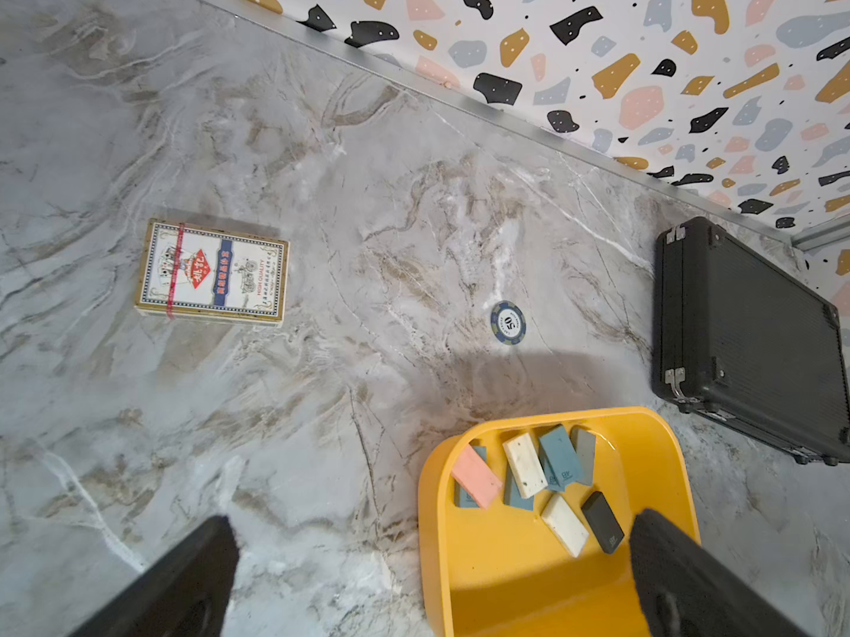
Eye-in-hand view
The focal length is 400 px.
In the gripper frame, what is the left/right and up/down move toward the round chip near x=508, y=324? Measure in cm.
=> Move 7.3 cm to the right and 9.9 cm down.
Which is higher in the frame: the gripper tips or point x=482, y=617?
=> The gripper tips are higher in the frame.
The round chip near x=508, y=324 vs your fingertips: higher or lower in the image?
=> In the image, the round chip near x=508, y=324 appears higher than the fingertips.
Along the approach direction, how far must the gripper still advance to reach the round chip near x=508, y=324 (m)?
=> Estimated 0.274 m.
